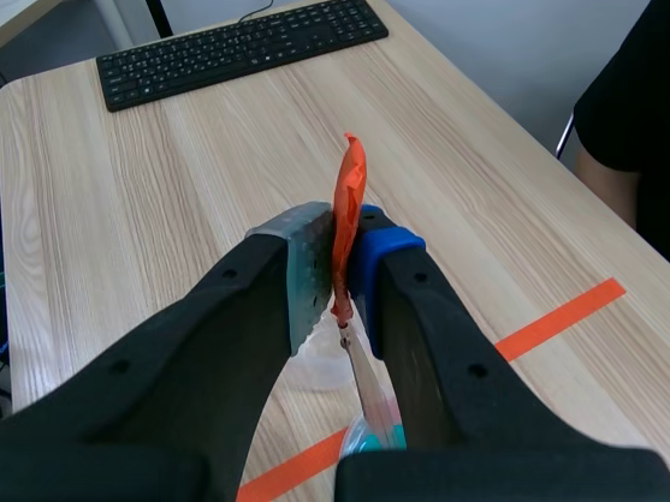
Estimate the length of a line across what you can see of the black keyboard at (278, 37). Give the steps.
Physical size ≈ 41.8 cm
Opposite edges: (101, 86), (374, 11)
Size in the image = √((374 - 101)² + (86 - 11)²) = 283 px
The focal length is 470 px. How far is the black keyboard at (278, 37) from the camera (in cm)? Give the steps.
Depth = focal length × physical size / size in the image = 470 × 41.8 / 283 = 69.4 cm
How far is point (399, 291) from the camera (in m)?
0.087
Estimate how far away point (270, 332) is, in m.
0.095
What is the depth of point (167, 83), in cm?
64.9
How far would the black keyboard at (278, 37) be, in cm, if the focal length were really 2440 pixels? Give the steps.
Depth = focal length × physical size / size in the image = 2440 × 41.8 / 283 = 360.4 cm
